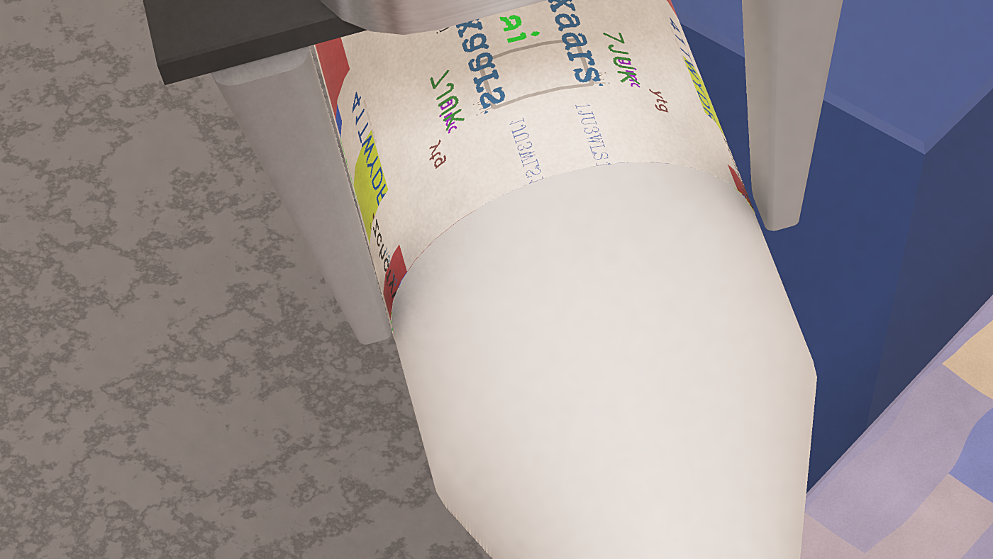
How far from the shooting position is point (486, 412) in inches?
16.07

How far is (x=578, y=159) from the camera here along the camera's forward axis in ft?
1.387

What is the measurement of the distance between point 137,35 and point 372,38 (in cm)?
187.7

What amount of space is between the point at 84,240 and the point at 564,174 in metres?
1.723

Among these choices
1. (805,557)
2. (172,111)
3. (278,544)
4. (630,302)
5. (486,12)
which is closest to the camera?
(486,12)

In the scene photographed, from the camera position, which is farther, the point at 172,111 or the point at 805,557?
the point at 172,111

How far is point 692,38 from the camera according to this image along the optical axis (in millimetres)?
1325

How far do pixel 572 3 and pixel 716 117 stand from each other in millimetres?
39

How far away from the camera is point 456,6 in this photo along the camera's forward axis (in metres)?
0.348

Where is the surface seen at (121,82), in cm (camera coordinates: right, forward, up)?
(-37.1, 224.5, 19.5)

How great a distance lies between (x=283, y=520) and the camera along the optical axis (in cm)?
188.5

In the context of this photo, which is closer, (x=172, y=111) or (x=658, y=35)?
(x=658, y=35)

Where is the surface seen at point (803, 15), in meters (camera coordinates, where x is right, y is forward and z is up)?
(0.052, 0.383, 0.045)

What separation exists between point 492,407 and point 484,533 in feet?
0.088

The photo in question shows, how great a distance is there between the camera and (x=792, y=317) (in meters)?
0.428

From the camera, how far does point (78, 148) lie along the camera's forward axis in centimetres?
218.1

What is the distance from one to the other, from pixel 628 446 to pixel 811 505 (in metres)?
0.439

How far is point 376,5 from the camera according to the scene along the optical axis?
347 millimetres

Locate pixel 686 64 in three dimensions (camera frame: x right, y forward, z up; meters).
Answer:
(0.038, 0.457, 0.043)

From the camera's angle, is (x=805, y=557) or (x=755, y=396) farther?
(x=805, y=557)

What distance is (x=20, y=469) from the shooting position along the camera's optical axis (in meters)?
1.916

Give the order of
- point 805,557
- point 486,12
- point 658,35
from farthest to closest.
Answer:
point 805,557 > point 658,35 > point 486,12

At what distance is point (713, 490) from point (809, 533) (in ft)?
1.402
